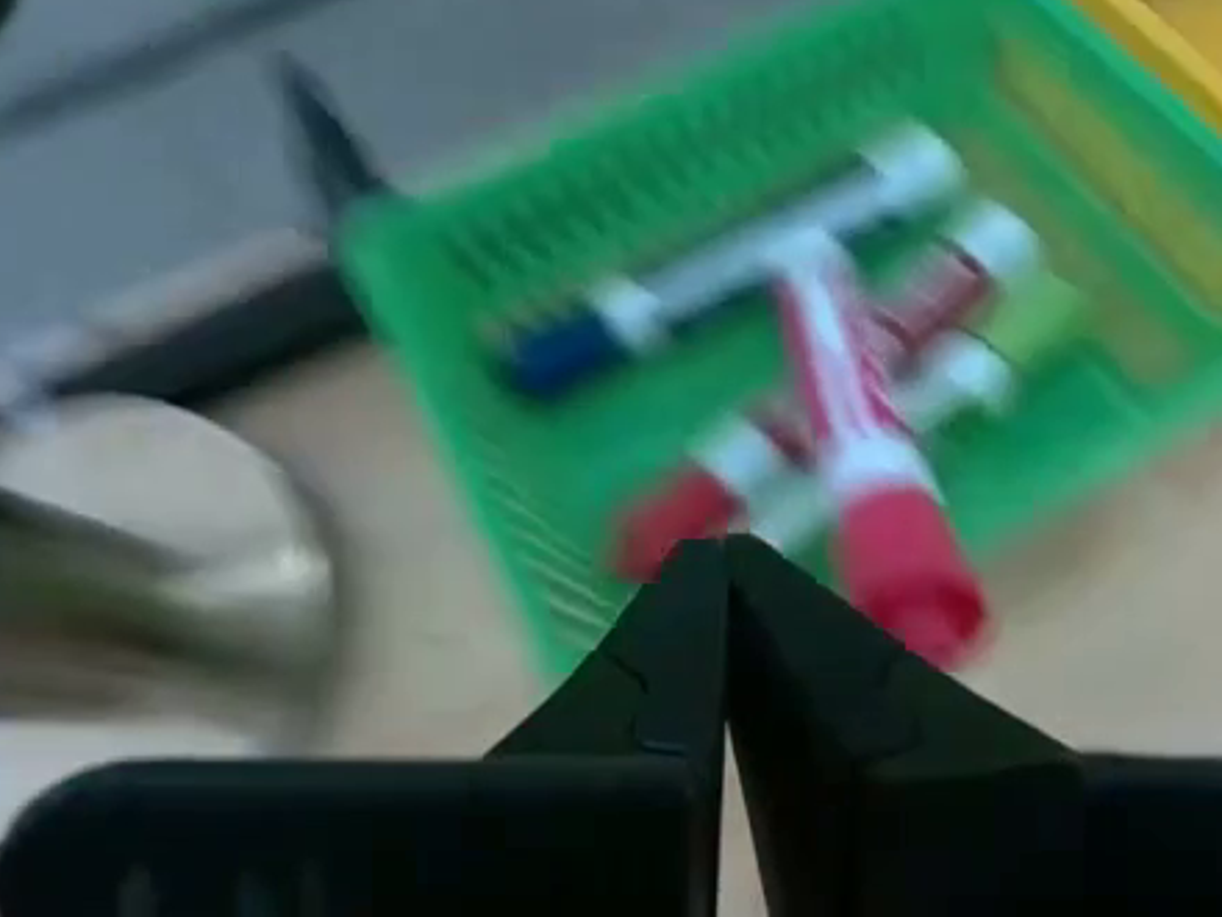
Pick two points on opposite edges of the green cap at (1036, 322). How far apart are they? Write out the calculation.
Actual size ≈ 1.7 cm
Opposite edges: (1005, 291), (1060, 346)
Apparent size = √((1060 − 1005)² + (346 − 291)²) = 78 px
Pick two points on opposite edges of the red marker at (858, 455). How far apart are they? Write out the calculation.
Actual size ≈ 1.8 cm
Opposite edges: (819, 471), (912, 434)
Apparent size = √((912 − 819)² + (471 − 434)²) = 100 px
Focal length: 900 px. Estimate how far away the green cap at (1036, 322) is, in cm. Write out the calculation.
Distance from the camera = focal length × actual size ÷ apparent size = 900 × 1.7 ÷ 78 = 19.6 cm
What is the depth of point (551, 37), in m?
0.269
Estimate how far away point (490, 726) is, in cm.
18.9
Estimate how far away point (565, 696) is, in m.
0.067
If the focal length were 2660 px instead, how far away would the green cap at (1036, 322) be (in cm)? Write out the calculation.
Distance from the camera = focal length × actual size ÷ apparent size = 2660 × 1.7 ÷ 78 = 58.0 cm
